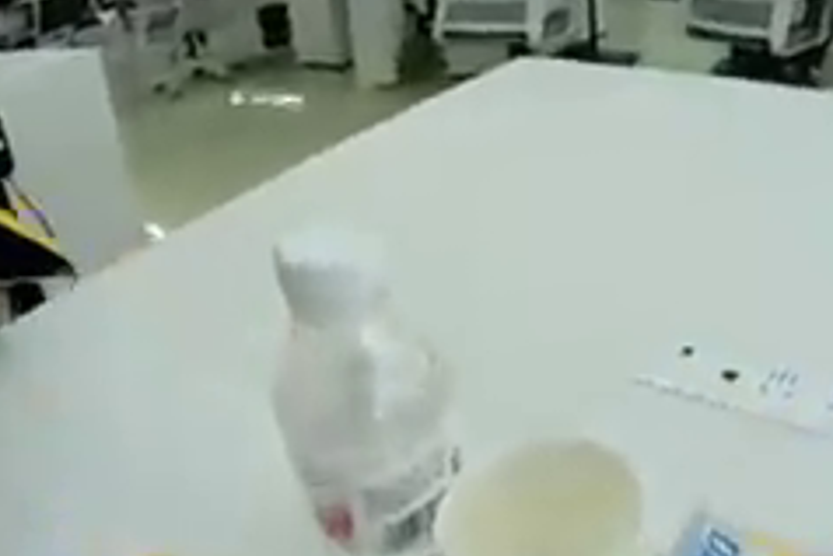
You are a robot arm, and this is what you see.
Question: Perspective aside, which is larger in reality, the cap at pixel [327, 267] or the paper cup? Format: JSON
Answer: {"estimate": "paper cup"}

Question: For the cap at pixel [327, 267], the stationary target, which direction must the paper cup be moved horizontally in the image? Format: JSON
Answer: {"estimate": "left"}

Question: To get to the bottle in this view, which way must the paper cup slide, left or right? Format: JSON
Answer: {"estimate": "left"}

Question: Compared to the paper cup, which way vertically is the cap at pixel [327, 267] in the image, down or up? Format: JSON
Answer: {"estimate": "up"}

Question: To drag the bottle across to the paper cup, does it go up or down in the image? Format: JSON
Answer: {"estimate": "down"}

